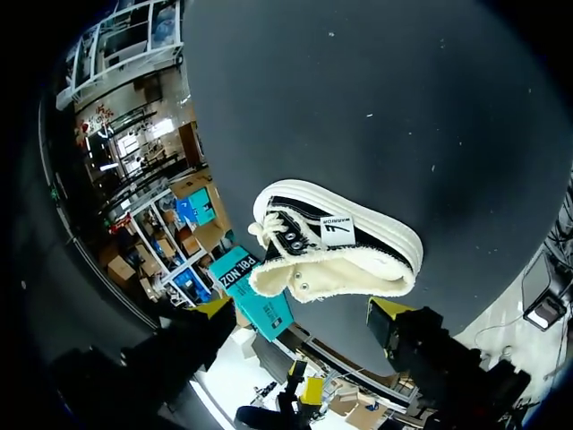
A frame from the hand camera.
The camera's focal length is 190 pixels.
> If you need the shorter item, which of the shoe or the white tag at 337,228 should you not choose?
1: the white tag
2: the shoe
2
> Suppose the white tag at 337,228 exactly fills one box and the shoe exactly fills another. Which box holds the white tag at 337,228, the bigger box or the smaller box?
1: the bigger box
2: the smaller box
2
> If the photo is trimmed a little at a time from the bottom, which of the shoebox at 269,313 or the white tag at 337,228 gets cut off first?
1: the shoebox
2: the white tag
1
